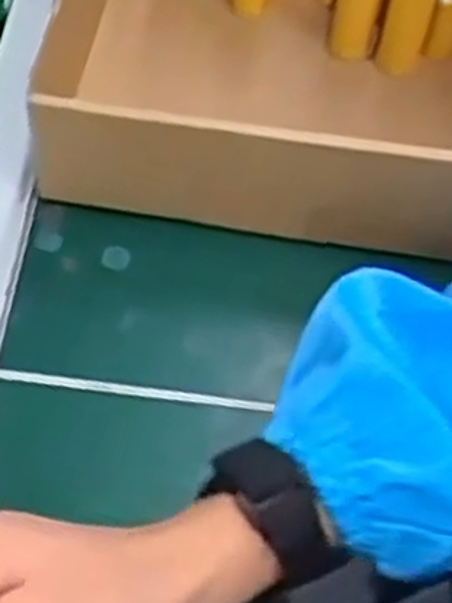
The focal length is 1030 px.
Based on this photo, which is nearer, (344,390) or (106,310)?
(344,390)

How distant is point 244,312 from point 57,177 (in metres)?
0.111

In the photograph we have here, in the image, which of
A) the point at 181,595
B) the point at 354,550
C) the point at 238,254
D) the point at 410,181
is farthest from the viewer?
the point at 238,254

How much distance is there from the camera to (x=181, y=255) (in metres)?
0.494

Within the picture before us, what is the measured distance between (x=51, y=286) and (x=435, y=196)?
0.179 m

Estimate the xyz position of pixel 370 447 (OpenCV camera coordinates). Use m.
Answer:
(0.049, 0.050, 0.357)

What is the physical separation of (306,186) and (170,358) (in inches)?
3.88

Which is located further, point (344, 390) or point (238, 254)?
point (238, 254)

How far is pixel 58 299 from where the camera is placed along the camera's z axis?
47.8cm

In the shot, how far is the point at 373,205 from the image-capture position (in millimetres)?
468

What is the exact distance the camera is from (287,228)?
494mm

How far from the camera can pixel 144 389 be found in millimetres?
459

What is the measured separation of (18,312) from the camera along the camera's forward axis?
473mm

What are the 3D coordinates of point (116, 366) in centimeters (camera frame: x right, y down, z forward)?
(-5.0, 2.9, 46.3)

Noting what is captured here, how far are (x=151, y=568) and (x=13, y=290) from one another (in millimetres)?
193

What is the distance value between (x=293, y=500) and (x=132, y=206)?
197mm

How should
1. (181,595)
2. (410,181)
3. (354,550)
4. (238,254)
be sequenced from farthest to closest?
(238,254), (410,181), (354,550), (181,595)

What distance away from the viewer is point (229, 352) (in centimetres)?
46.7

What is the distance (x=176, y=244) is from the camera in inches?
19.59

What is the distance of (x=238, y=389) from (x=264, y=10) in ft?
0.759

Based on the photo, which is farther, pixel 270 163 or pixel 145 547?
pixel 270 163

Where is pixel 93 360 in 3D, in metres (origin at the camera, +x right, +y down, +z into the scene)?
(-0.060, 0.027, 0.465)

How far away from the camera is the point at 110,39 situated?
586mm
